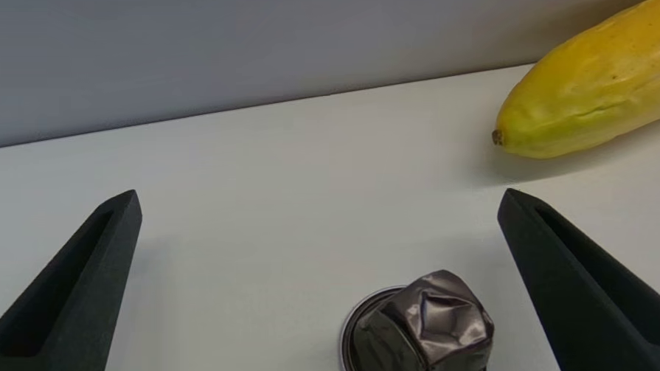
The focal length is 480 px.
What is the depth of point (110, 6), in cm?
13.9
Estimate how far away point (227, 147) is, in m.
0.170
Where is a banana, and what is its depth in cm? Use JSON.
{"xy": [629, 71], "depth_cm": 13.0}
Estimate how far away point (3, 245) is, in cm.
15.0
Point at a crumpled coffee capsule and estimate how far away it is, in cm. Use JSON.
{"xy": [419, 348], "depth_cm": 9.5}
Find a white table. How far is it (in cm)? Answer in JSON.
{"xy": [254, 176], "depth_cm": 16.3}
